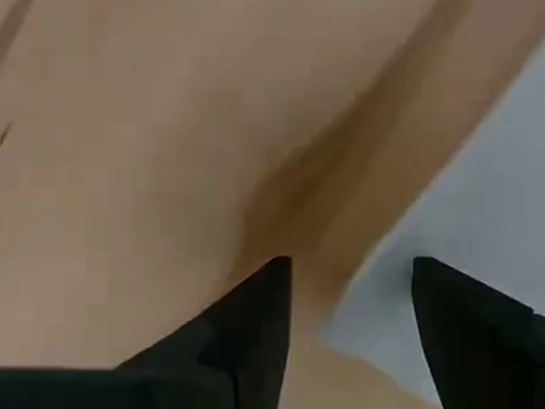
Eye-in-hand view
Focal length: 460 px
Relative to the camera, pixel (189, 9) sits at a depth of 11.1 cm.
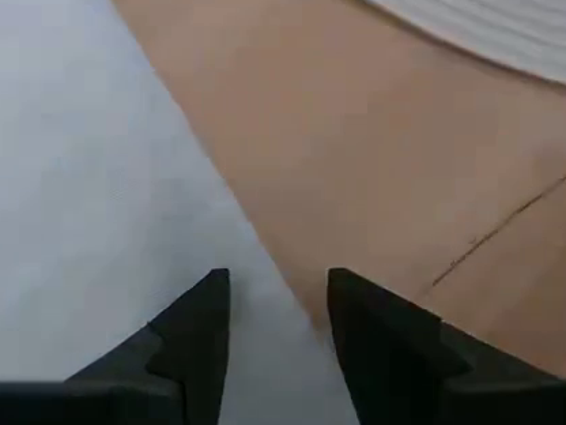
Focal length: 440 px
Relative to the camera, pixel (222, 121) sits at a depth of 13.1 cm.
